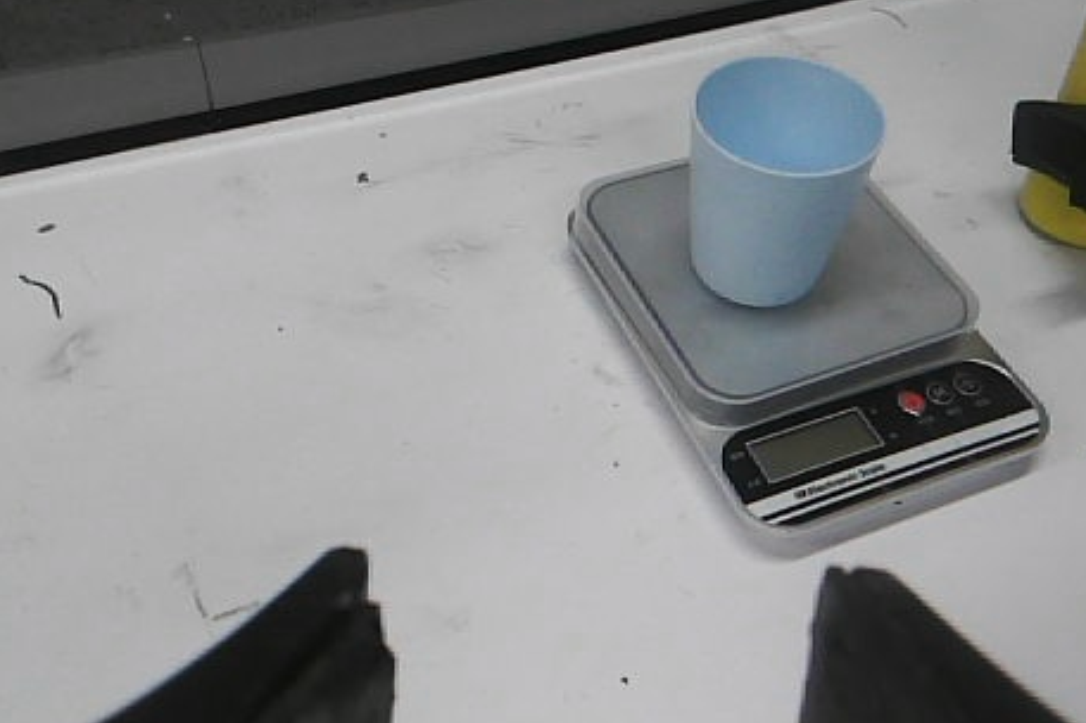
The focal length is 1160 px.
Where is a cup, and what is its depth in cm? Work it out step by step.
Position in the image: (787, 136)
Opposite edges: (779, 302), (790, 57)
Size in pixels = √((790 − 779)² + (302 − 57)²) = 245 px
Physical size ≈ 9.9 cm
Depth = focal length × physical size / size in pixels = 1160 × 9.9 / 245 = 46.9 cm
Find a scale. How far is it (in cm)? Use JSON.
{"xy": [844, 410], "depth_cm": 48.2}
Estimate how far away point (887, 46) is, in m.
0.711
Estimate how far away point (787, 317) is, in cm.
49.4
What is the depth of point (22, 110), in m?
0.560
